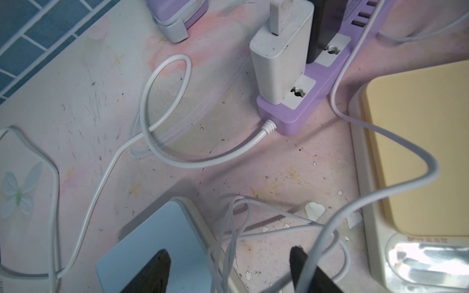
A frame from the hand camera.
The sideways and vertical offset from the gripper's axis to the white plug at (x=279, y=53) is 3.4 cm right and 9.6 cm up.
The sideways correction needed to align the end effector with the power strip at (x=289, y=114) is 5.7 cm right.
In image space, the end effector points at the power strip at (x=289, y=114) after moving up.
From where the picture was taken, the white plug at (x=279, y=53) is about 11.0 cm away.
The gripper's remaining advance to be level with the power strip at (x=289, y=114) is 9.5 cm.
